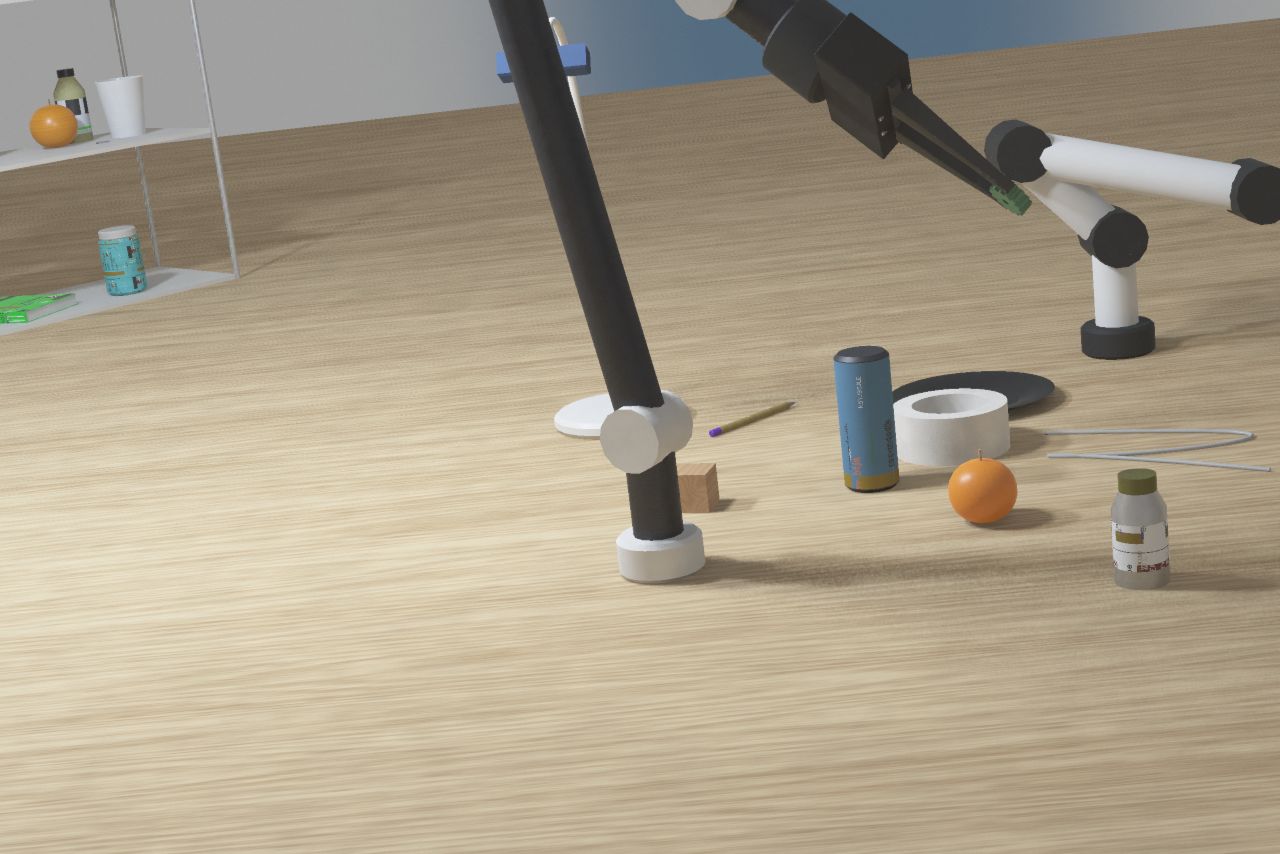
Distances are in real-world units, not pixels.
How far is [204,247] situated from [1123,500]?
2.769 m

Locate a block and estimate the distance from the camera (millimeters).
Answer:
(698,487), 1888 millimeters

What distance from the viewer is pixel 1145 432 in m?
1.983

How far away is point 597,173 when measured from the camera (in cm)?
441.4

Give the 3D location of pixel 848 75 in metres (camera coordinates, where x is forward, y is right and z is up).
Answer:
(1.456, 0.153, 0.258)

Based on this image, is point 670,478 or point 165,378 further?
point 165,378

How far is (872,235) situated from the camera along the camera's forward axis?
3256 millimetres

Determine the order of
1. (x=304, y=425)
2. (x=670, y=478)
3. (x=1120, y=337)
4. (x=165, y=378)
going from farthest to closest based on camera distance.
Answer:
(x=165, y=378) → (x=304, y=425) → (x=1120, y=337) → (x=670, y=478)

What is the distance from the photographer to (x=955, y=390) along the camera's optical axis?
2042 mm

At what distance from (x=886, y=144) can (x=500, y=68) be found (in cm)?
52.6

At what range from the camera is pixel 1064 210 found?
2255mm

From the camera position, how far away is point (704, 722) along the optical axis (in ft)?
4.640

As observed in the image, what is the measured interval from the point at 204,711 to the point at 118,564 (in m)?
0.449

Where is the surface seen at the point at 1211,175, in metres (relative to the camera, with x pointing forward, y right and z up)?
(2.160, 0.623, 0.274)

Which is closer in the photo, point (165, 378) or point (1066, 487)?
point (1066, 487)

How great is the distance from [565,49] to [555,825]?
3.004ft

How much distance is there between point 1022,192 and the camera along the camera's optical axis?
1.478 m

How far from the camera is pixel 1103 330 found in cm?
228.0

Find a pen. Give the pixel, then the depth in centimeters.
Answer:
(750, 419), 219.0 centimeters
